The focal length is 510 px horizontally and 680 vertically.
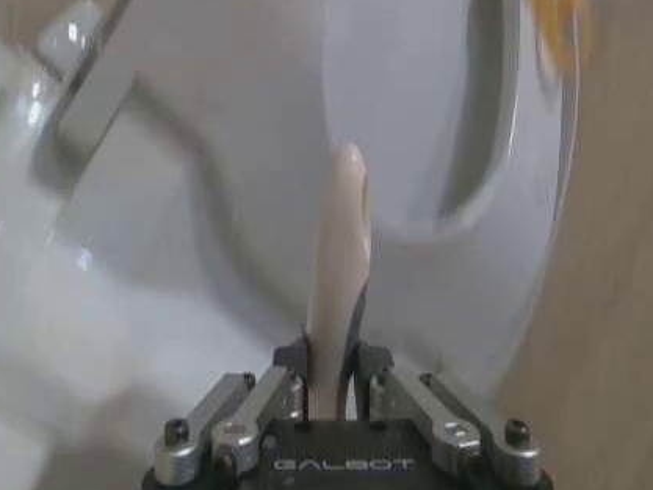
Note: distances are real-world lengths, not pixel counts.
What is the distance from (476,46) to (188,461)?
17.19 inches

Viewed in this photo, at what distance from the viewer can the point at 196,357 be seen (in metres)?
0.33

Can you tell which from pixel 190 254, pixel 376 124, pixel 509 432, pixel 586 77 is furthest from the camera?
pixel 586 77

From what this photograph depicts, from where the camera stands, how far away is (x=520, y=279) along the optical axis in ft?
1.46

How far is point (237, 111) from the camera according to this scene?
31.2 cm

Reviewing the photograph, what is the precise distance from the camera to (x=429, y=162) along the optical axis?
18.19 inches

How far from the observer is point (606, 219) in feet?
2.47

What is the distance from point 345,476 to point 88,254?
0.779 feet

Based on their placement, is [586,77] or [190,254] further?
[586,77]

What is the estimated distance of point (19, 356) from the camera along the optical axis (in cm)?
24.2

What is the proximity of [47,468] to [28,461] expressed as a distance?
0.056 ft

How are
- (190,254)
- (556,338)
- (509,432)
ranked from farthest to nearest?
(556,338) > (190,254) > (509,432)

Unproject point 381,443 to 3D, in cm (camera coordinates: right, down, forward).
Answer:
(1.3, 3.7, 13.1)

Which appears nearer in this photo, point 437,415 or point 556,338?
point 437,415

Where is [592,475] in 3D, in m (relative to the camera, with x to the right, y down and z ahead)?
(0.320, 0.207, 0.637)

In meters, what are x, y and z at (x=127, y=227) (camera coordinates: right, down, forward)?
(-0.125, -0.008, 0.313)

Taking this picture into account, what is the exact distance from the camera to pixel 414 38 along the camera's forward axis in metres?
0.45

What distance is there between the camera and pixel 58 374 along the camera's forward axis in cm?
25.7

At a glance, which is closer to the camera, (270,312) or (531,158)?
(270,312)

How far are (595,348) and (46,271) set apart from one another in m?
0.66

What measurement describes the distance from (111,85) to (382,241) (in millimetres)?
201

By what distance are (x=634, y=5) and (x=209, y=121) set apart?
0.86 meters

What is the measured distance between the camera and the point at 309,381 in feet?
0.58
